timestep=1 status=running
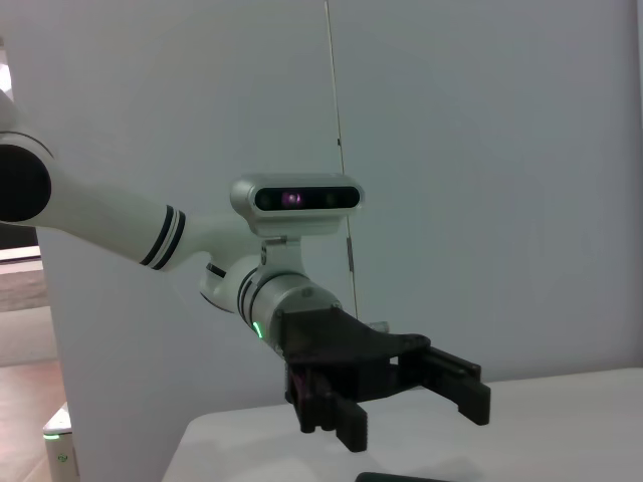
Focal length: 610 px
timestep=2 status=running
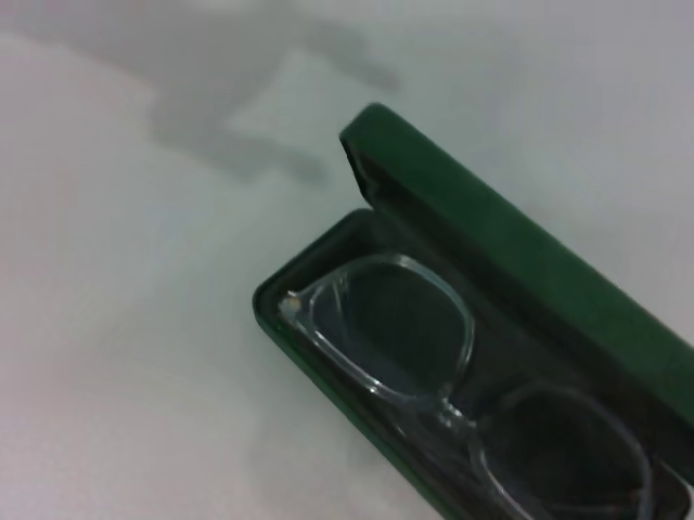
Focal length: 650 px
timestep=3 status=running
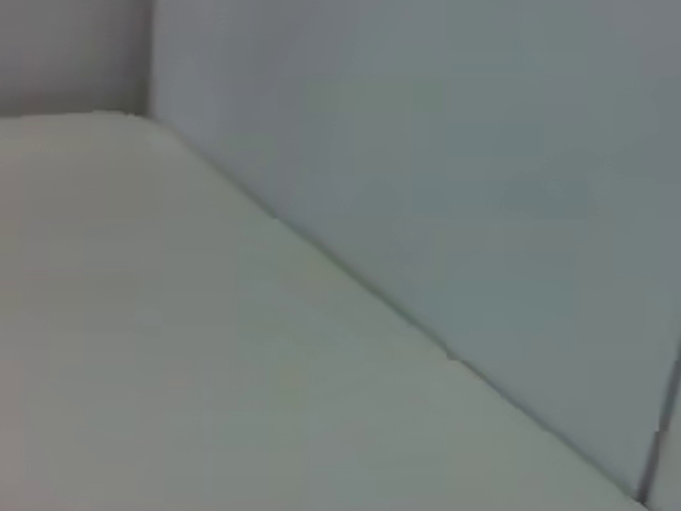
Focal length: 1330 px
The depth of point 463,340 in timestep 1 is 780 millimetres.
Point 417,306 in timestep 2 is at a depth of 243 millimetres.
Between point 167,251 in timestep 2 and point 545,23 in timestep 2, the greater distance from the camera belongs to point 545,23 in timestep 2.
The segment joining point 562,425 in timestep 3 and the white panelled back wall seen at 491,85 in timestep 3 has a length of 154 millimetres.
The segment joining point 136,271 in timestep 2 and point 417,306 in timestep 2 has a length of 114 millimetres.
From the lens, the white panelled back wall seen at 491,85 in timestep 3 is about 595 millimetres away.
